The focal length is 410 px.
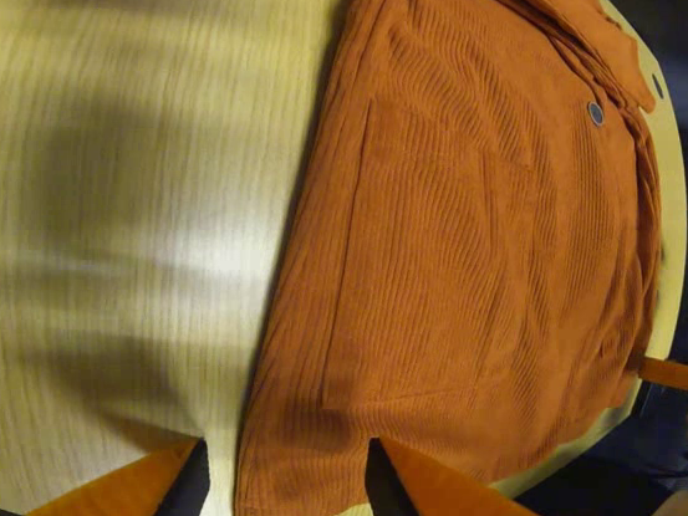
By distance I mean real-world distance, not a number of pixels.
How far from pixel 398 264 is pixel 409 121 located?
0.206ft

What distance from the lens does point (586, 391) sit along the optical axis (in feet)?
0.894

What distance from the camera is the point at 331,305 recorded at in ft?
0.458

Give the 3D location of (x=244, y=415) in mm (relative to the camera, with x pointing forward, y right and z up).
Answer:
(134, -36, -67)

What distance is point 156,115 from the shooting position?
103 mm

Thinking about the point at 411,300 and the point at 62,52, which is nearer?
the point at 62,52

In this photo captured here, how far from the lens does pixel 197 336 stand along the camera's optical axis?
121mm

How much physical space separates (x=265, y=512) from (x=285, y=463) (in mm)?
35

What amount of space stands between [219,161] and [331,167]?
37 millimetres

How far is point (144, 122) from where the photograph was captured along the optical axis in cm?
10.1

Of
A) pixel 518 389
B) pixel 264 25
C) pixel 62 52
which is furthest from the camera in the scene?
pixel 518 389

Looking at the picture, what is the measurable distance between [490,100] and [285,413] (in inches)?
7.12

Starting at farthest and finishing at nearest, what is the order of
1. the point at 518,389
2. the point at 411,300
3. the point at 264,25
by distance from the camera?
1. the point at 518,389
2. the point at 411,300
3. the point at 264,25

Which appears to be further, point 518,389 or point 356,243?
point 518,389

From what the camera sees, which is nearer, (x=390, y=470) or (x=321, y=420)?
(x=390, y=470)

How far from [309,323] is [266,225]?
4.2 cm

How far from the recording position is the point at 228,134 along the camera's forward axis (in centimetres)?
11.6

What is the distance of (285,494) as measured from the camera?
143mm

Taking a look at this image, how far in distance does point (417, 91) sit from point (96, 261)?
0.136 metres

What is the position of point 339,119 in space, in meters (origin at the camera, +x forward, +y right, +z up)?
(0.129, -0.001, 0.054)

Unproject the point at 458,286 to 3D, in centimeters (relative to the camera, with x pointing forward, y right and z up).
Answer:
(17.0, 5.1, -1.4)

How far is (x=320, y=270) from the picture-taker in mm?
136

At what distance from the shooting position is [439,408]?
0.176 meters
